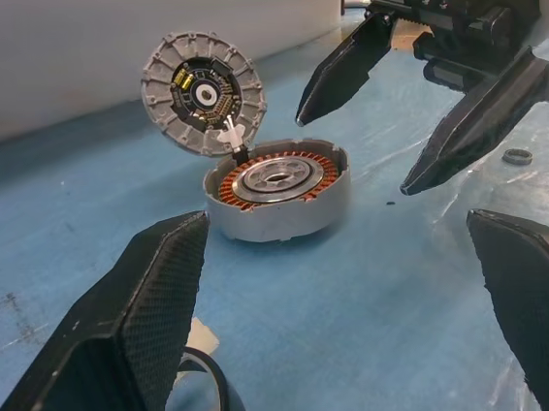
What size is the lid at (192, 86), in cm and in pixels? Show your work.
Actual size: about 8.5 cm
Opposite edges: (150, 58), (257, 129)
Size in the image = sqrt((257 - 150)^2 + (129 - 58)^2) = 128 px
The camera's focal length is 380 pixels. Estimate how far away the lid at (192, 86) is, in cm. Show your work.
Distance = focal length * actual size / size in the image = 380 * 8.5 / 128 = 25.2 cm
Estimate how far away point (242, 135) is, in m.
0.274
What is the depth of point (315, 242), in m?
0.231
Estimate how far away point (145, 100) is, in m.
0.244
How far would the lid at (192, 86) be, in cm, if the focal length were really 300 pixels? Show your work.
Distance = focal length * actual size / size in the image = 300 * 8.5 / 128 = 19.9 cm
